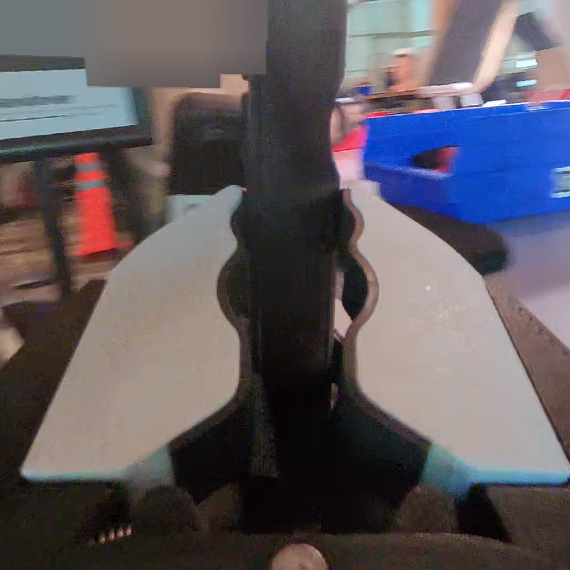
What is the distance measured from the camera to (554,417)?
0.072 m

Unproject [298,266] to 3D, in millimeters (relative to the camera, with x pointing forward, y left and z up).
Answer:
(117, -4, 6)

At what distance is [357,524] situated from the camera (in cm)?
12.2

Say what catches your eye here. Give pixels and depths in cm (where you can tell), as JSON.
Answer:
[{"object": "blue bin", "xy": [526, 158], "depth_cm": 46.2}, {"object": "orange cone", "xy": [95, 205]}]

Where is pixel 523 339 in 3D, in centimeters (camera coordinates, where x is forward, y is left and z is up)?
(8.3, -3.9, -0.8)

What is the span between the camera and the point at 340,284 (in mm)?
297

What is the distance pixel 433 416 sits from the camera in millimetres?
72

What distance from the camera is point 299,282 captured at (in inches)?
4.65

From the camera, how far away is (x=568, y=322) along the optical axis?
279 mm

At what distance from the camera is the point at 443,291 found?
3.63 inches

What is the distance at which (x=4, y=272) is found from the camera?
10.540 ft
